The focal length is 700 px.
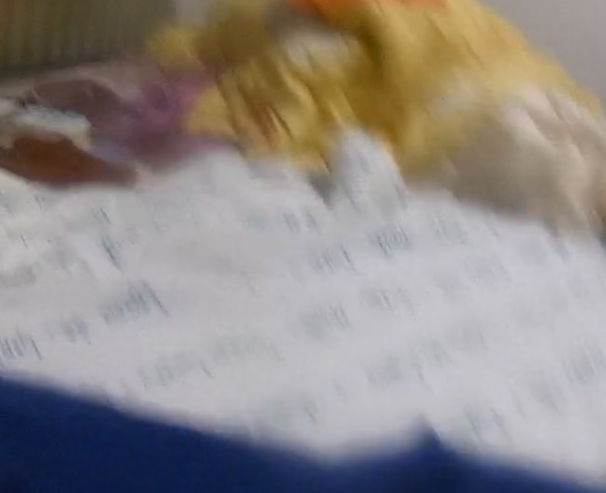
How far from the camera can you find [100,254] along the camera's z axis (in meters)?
0.49

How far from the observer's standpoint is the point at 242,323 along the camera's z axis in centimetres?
42.4

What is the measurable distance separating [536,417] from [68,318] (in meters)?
0.28

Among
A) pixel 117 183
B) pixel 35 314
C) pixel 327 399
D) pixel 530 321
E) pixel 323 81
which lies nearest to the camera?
pixel 327 399

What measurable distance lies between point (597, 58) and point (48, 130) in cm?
168.5

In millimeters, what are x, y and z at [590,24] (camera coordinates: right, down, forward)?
(834, -702, 1933)

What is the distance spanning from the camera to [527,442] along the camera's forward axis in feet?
1.09

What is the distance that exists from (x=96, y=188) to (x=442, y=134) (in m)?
0.39

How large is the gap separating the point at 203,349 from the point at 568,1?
6.334ft

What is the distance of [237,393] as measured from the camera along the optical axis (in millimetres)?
354

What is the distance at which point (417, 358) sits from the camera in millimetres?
407

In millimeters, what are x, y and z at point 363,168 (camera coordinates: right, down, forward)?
(55, -74, 655)

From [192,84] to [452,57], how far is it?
348 millimetres

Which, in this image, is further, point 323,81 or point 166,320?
point 323,81

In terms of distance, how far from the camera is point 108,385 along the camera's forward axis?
0.35 meters

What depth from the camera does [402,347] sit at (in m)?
0.42

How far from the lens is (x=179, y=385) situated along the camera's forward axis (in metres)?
0.35

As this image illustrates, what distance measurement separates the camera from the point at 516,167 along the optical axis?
2.378 ft

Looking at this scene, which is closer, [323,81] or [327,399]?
[327,399]

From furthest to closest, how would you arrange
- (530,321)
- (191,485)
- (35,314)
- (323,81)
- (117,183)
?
(323,81) → (117,183) → (530,321) → (35,314) → (191,485)

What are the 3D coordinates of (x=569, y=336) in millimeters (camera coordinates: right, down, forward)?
(184, 60, 459)

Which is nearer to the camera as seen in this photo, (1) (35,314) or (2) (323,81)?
(1) (35,314)

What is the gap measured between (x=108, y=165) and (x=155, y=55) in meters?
0.31
